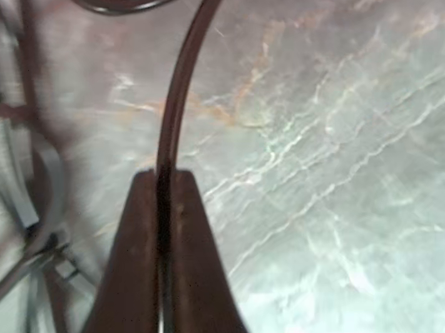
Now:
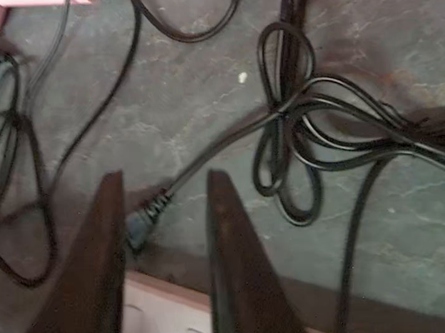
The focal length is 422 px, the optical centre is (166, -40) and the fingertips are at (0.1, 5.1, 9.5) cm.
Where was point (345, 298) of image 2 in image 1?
out of view
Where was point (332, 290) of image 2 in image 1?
out of view
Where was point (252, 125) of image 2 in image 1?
[6, 277]
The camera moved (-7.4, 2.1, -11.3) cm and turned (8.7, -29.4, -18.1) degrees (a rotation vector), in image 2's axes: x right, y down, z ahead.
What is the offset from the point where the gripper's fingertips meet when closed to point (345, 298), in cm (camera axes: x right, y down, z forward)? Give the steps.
In image 1: out of view, so can't triangulate
Depth ≈ 21.9 cm
Right of the camera ≈ 9.3 cm
Down from the camera ≈ 16.5 cm
From the fingertips = (right, down, depth) − fingertips = (9.3, 16.5, 21.9) − (0.1, 5.1, 9.5) = (9.2, 11.4, 12.4) cm
If I closed now, would that point be between the fingertips? no
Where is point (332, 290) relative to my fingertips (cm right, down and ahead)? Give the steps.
In image 1: out of view, so can't triangulate
Depth ≈ 22.4 cm
Right of the camera ≈ 8.9 cm
Down from the camera ≈ 16.4 cm
From the fingertips = (right, down, depth) − fingertips = (8.9, 16.4, 22.4) − (0.1, 5.1, 9.5) = (8.8, 11.3, 12.9) cm
If I closed now, would that point be between the fingertips? no
